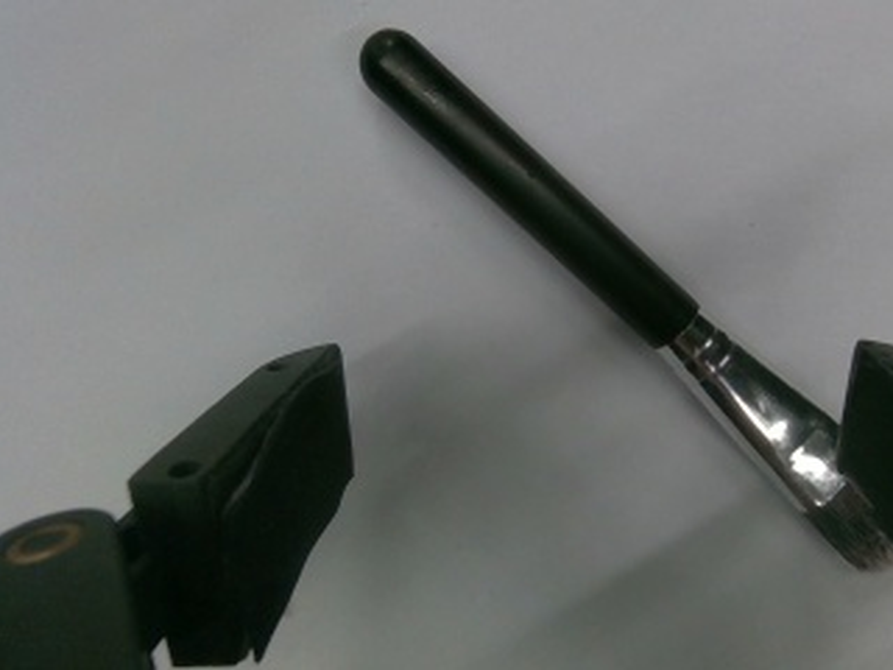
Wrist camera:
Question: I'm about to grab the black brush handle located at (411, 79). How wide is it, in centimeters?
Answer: 1.1 centimeters

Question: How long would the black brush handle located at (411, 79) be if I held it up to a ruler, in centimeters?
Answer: 7.4 centimeters

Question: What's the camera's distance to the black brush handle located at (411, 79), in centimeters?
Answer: 10.3 centimeters

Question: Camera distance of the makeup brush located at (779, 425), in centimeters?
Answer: 11.6 centimeters

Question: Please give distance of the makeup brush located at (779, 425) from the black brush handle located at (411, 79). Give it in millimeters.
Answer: 92 millimeters

